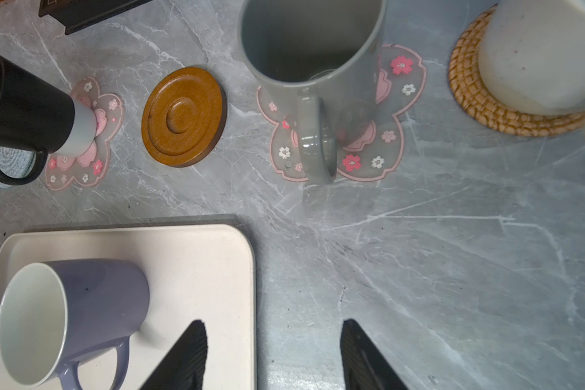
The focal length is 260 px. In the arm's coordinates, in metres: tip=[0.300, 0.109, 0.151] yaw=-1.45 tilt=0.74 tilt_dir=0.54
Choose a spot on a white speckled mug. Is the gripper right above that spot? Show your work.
White speckled mug: at (565, 48)
Where the gripper would land: (326, 280)
Error right in the picture ≈ 0.133 m
Error up in the picture ≈ 0.116 m
Picture right, in the arm's axes = (cos(yaw), sin(yaw)) = (cos(-1.45), sin(-1.45)) = (0.121, -0.993)
Picture up, in the arm's axes = (-sin(yaw), cos(yaw)) = (0.993, 0.121)
Move = error right * picture right + error up * picture up = 0.133 * (0.121, -0.993) + 0.116 * (0.993, 0.121) = (0.131, -0.118) m
Target = tip + move = (0.300, 0.109) + (0.131, -0.118) = (0.431, -0.009) m
Distance to move = sqrt(0.131^2 + (-0.118)^2) = 0.176 m
Lined up (within 0.02 m)? 0.176 >= 0.02, so no
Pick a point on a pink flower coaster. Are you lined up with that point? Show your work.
Pink flower coaster: at (370, 157)
Where the gripper would land: (326, 280)
Error right in the picture ≈ 0.042 m
Error up in the picture ≈ 0.098 m
Picture right, in the arm's axes = (cos(yaw), sin(yaw)) = (cos(-1.45), sin(-1.45)) = (0.121, -0.993)
Picture up, in the arm's axes = (-sin(yaw), cos(yaw)) = (0.993, 0.121)
Move = error right * picture right + error up * picture up = 0.042 * (0.121, -0.993) + 0.098 * (0.993, 0.121) = (0.102, -0.030) m
Target = tip + move = (0.300, 0.109) + (0.102, -0.030) = (0.402, 0.079) m
Distance to move = sqrt(0.102^2 + (-0.030)^2) = 0.106 m
Lined up (within 0.02 m)? 0.106 >= 0.02, so no
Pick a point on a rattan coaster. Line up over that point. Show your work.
Rattan coaster: at (496, 116)
Where the gripper would land: (326, 280)
Error right in the picture ≈ 0.133 m
Error up in the picture ≈ 0.117 m
Picture right, in the arm's axes = (cos(yaw), sin(yaw)) = (cos(-1.45), sin(-1.45)) = (0.121, -0.993)
Picture up, in the arm's axes = (-sin(yaw), cos(yaw)) = (0.993, 0.121)
Move = error right * picture right + error up * picture up = 0.133 * (0.121, -0.993) + 0.117 * (0.993, 0.121) = (0.132, -0.118) m
Target = tip + move = (0.300, 0.109) + (0.132, -0.118) = (0.432, -0.009) m
Distance to move = sqrt(0.132^2 + (-0.118)^2) = 0.177 m
Lined up already (within 0.02 m)? 0.177 >= 0.02, so no
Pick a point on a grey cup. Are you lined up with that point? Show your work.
Grey cup: at (311, 24)
Where the gripper would land: (326, 280)
Error right in the picture ≈ 0.008 m, after correcting for the viewing angle (in raw pixels, the point is left of the landing spot)
Error up in the picture ≈ 0.173 m
Picture right, in the arm's axes = (cos(yaw), sin(yaw)) = (cos(-1.45), sin(-1.45)) = (0.121, -0.993)
Picture up, in the arm's axes = (-sin(yaw), cos(yaw)) = (0.993, 0.121)
Move = error right * picture right + error up * picture up = 0.008 * (0.121, -0.993) + 0.173 * (0.993, 0.121) = (0.173, 0.013) m
Target = tip + move = (0.300, 0.109) + (0.173, 0.013) = (0.473, 0.122) m
Distance to move = sqrt(0.173^2 + 0.013^2) = 0.173 m
Lined up (within 0.02 m)? 0.173 >= 0.02, so no
